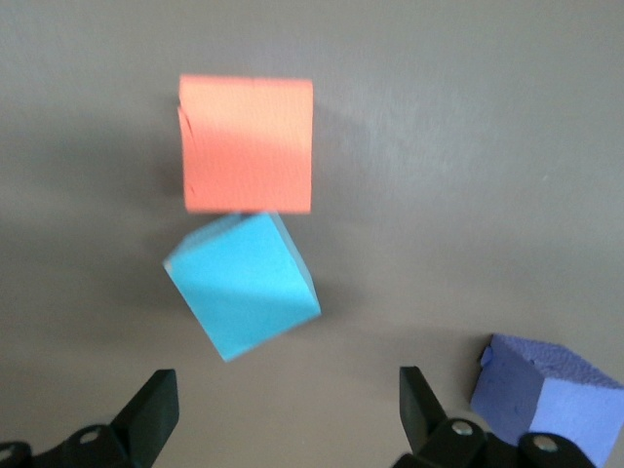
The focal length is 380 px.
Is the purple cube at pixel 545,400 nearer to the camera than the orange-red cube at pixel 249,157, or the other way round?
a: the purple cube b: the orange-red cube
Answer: b: the orange-red cube
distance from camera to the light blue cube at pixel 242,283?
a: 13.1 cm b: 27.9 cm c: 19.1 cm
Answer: c: 19.1 cm
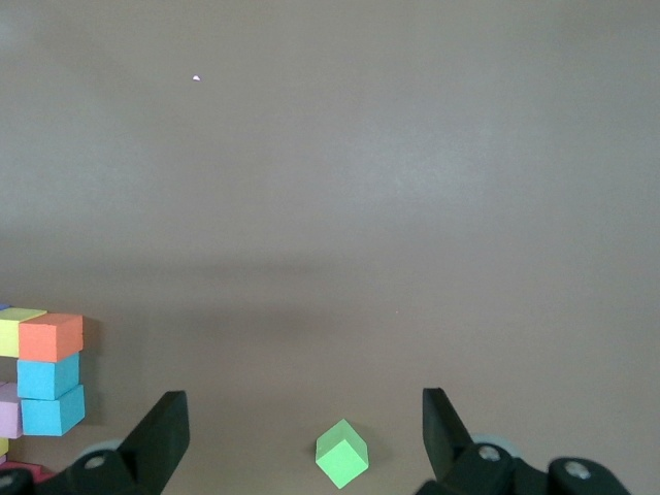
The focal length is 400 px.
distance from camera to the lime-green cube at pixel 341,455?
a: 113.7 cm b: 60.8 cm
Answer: b: 60.8 cm
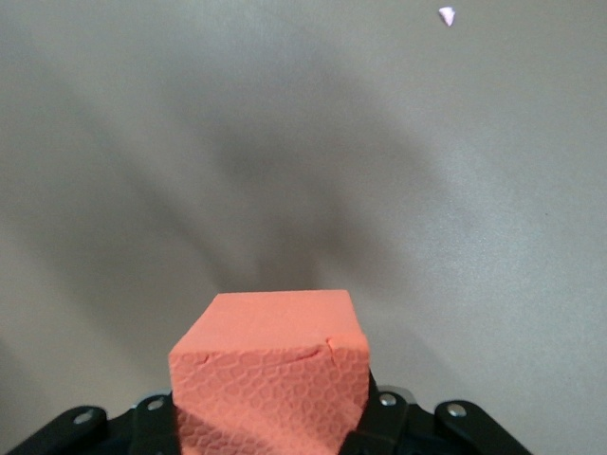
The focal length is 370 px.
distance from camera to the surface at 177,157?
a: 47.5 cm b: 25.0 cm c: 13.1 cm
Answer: b: 25.0 cm
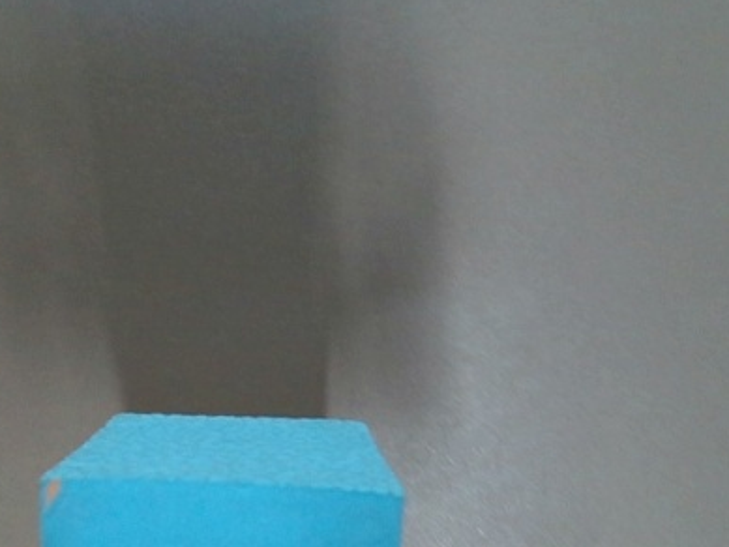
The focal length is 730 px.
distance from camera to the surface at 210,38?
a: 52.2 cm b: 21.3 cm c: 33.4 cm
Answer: b: 21.3 cm
